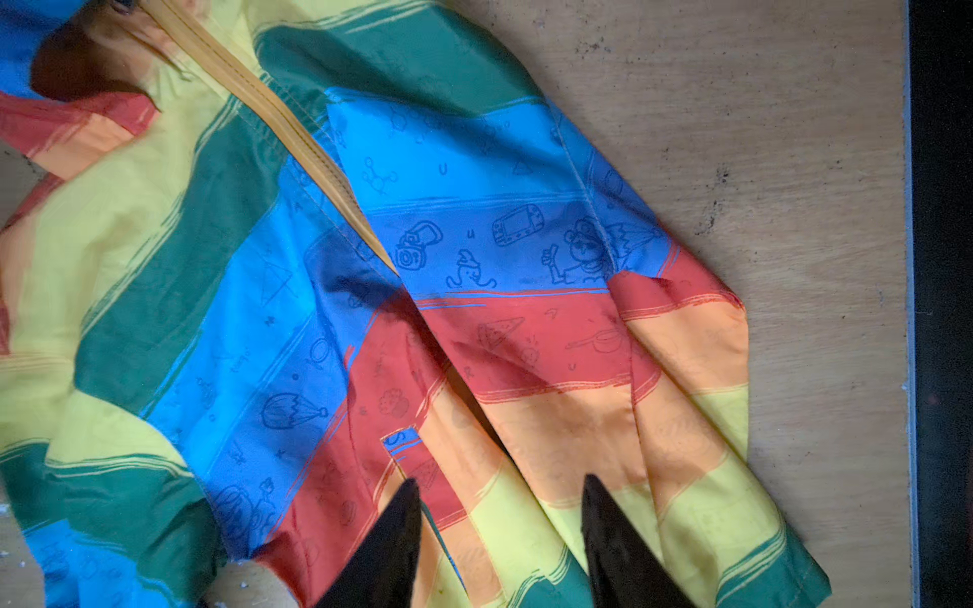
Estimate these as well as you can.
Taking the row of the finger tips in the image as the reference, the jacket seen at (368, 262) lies above it.
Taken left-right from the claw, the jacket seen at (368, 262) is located 7.9 centimeters left.
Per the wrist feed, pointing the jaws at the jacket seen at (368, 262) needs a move up.
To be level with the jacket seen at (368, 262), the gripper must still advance 14.3 centimeters.
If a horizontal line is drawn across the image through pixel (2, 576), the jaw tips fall above it.
